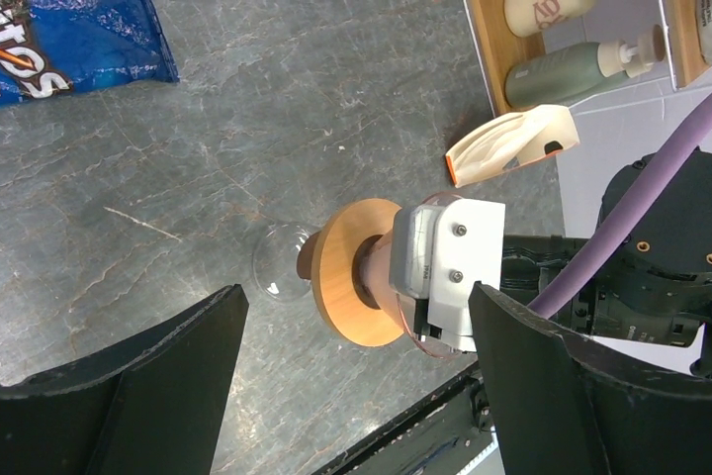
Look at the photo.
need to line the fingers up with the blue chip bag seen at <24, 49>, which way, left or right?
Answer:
left
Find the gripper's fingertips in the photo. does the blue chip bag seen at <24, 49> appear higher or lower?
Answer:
higher
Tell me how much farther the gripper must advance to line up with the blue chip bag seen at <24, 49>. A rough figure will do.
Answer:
22cm
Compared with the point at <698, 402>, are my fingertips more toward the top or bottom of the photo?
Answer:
top
